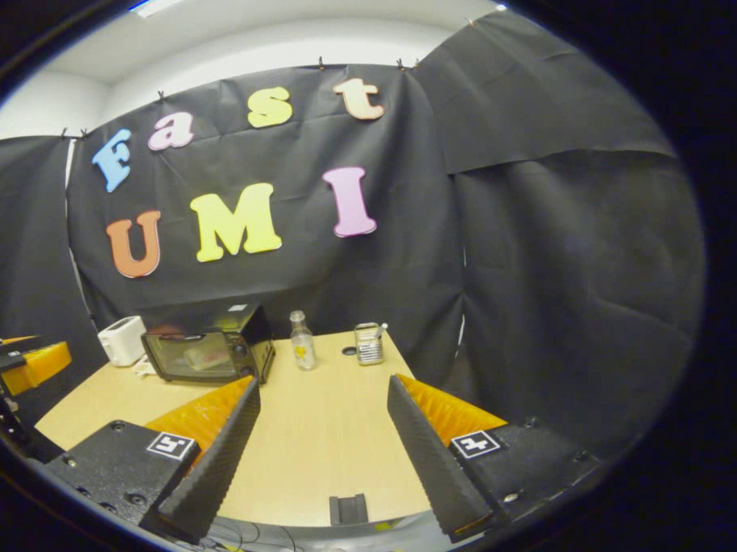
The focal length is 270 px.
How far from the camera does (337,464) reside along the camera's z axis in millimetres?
326

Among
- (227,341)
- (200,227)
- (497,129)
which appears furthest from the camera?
(200,227)

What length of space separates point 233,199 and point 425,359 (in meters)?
1.164

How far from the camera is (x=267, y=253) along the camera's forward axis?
0.926 m

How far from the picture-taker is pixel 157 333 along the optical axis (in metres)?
0.505

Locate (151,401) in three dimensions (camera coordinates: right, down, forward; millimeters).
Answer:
(-578, 406, 431)

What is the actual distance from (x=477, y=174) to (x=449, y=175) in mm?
177

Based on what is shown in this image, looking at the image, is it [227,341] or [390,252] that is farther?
[390,252]

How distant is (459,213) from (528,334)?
0.628 meters

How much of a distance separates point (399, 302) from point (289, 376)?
0.583 meters

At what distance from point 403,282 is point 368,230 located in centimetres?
27.8

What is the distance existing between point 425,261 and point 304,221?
52.6cm

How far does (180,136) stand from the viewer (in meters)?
0.750

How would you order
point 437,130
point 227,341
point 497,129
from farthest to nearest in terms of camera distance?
point 437,130 → point 497,129 → point 227,341

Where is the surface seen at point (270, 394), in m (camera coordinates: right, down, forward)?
(-0.231, 0.339, 0.540)

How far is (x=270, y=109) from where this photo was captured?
86.4 centimetres

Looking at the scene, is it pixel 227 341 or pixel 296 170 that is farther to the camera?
pixel 296 170

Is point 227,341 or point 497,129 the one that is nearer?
point 227,341

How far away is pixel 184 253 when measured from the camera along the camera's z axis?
0.834 m

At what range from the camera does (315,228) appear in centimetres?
95.1

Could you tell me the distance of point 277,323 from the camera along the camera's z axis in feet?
3.152

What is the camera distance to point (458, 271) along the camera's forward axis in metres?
1.105

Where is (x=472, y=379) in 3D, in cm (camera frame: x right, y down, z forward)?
(53.2, 55.5, 109.0)
